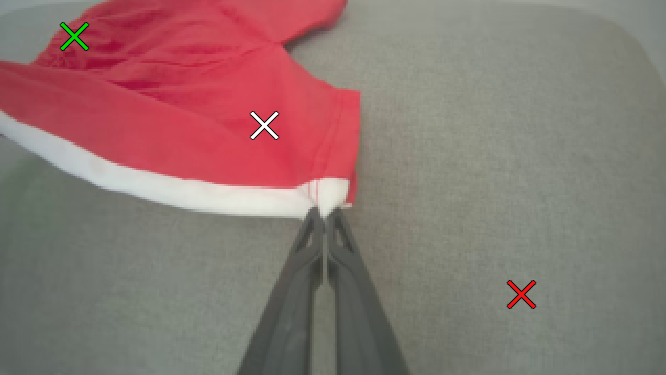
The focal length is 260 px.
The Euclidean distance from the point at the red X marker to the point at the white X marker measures 22.9cm.
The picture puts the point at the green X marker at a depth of 25.9cm.
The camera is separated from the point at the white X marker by 21.2cm.
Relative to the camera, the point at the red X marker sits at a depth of 16.7cm.
